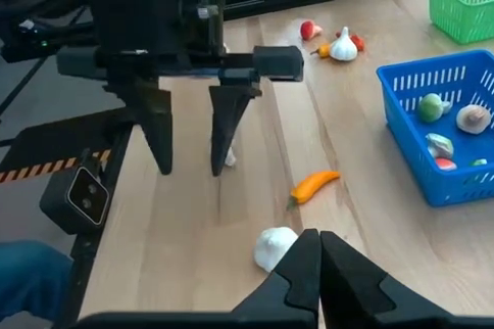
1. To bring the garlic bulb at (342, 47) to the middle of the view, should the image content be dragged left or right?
left
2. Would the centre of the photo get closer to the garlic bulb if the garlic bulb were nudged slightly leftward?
yes
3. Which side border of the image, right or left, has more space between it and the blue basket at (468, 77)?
left
